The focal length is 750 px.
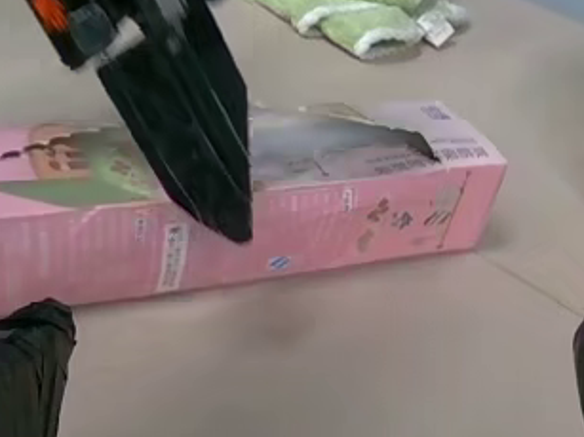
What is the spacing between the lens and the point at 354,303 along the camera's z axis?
0.976ft

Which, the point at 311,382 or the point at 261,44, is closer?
the point at 311,382

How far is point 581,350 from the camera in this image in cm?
10.2

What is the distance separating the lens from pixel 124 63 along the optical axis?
232 millimetres

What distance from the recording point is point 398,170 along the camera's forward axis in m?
0.31

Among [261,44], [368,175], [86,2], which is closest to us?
[86,2]

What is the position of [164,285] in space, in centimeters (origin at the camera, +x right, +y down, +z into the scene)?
(-4.8, 2.6, 28.0)

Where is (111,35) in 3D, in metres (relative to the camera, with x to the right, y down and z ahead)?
(-0.054, -0.054, 0.225)

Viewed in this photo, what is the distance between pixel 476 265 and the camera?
334 millimetres

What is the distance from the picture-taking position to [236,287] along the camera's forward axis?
0.30m

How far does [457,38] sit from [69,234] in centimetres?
40.1

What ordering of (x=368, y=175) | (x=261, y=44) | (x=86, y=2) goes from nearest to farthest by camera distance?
(x=86, y=2) → (x=368, y=175) → (x=261, y=44)

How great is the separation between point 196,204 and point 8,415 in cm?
18.6

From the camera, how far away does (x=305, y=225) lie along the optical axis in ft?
0.97

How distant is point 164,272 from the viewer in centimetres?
27.9

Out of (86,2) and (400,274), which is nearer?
(86,2)

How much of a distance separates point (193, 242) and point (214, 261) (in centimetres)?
1.4

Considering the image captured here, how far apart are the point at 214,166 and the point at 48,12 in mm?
70

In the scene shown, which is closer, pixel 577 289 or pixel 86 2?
pixel 86 2

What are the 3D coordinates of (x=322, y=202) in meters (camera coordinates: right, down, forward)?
(0.012, -0.006, 0.295)

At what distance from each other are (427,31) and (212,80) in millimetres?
345

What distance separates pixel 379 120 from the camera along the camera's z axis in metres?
0.33
